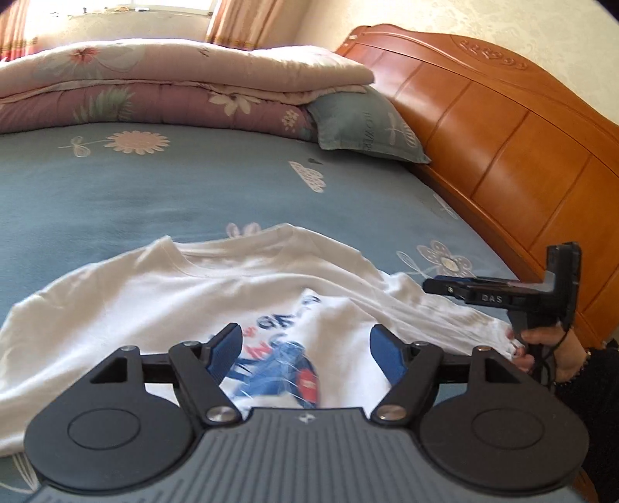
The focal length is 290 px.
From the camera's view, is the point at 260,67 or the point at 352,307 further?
the point at 260,67

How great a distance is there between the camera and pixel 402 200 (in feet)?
2.419

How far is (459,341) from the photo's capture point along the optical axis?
14.62 inches

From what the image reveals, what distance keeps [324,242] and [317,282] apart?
81 millimetres

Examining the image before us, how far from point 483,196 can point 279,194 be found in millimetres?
668

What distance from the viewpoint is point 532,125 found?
2.065 feet

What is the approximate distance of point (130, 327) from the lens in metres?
0.237

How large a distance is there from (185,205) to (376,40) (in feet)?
4.567

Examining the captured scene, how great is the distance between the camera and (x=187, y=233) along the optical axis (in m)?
0.372

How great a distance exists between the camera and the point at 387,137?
0.827 meters

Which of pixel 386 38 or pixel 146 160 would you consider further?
pixel 386 38

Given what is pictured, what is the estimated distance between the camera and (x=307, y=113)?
2.676 feet

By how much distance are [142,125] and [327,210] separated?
51.9 centimetres

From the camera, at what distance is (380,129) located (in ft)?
2.643

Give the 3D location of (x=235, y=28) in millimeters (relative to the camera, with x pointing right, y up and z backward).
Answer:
(-527, 1726, -1571)

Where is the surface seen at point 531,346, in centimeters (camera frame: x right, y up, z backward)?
(26.4, -10.0, -25.1)

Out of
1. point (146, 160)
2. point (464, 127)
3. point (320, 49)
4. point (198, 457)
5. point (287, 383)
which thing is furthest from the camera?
point (320, 49)
